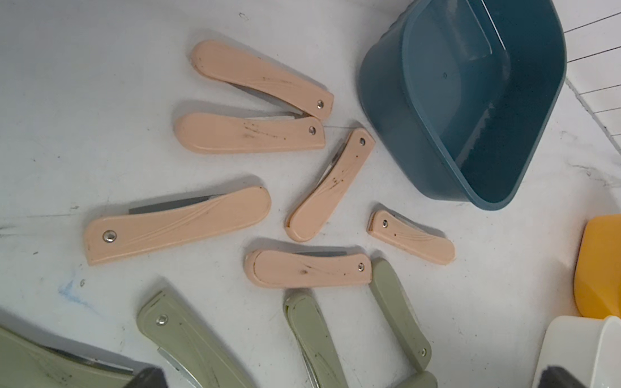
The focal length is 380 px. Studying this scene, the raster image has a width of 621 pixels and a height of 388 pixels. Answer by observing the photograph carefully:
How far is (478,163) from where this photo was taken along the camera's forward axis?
0.349 meters

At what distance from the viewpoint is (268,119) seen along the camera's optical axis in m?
0.253

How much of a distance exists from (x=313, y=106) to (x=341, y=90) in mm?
37

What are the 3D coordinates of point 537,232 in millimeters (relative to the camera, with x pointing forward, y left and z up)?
(442, -275, -43)

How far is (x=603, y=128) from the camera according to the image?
603 mm

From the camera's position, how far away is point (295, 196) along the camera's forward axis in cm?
26.7

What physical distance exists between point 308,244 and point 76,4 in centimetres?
18.6

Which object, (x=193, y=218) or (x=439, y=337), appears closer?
(x=193, y=218)

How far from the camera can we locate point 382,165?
12.30 inches

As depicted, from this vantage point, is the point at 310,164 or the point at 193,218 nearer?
the point at 193,218

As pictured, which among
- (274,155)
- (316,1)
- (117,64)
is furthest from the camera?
(316,1)

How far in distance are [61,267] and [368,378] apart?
0.216 m

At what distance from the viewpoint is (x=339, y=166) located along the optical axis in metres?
0.277

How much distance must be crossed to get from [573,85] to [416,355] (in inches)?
19.42

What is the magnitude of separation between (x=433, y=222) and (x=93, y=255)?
0.862ft

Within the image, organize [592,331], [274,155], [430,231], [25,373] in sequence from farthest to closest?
[592,331]
[430,231]
[274,155]
[25,373]

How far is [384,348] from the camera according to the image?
1.006 ft

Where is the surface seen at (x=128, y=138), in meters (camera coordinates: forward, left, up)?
(0.214, 0.097, 0.029)

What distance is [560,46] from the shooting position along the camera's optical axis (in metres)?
0.365

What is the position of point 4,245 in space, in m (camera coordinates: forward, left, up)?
(0.187, 0.137, -0.021)

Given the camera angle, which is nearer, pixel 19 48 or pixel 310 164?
pixel 19 48

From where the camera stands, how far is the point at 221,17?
0.243 meters

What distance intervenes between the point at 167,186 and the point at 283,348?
4.84 inches
